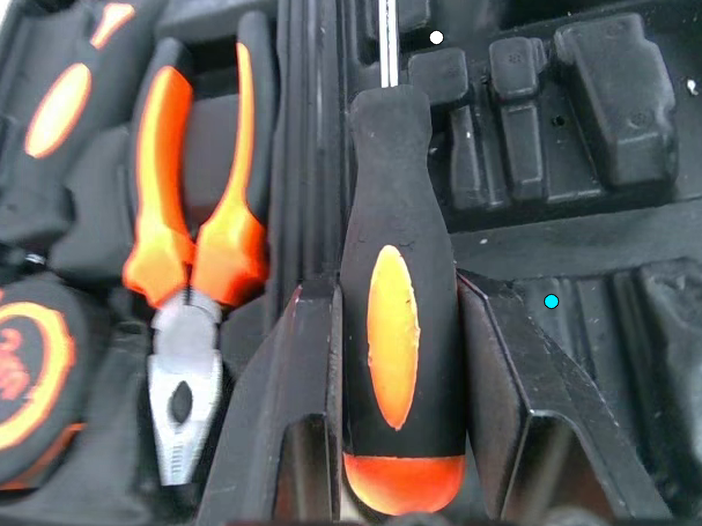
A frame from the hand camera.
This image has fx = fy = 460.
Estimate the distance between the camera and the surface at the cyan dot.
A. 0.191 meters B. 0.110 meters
B

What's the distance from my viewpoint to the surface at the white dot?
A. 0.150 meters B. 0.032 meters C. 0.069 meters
A

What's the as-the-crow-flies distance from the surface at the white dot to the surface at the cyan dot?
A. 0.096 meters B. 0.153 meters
A

